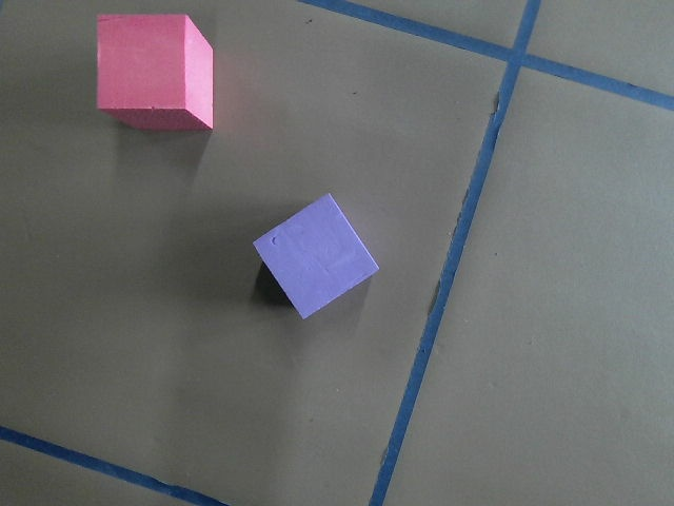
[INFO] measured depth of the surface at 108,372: 38.3 centimeters
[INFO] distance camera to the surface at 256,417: 38.0 centimeters
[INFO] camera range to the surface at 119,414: 38.3 centimeters
